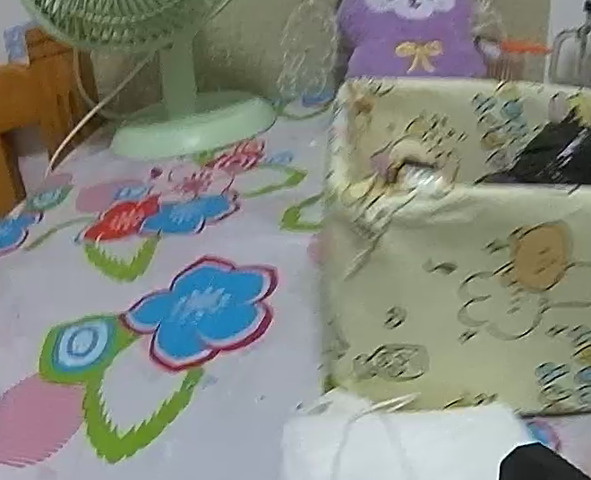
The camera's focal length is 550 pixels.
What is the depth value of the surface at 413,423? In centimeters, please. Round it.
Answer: Approximately 16cm.
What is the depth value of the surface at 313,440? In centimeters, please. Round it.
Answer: Approximately 15cm.
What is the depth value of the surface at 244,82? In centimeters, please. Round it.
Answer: Approximately 66cm.
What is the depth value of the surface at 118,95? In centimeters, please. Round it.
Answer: Approximately 66cm.
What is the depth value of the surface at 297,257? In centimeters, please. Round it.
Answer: Approximately 32cm.
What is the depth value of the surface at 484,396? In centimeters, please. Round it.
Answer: Approximately 18cm.
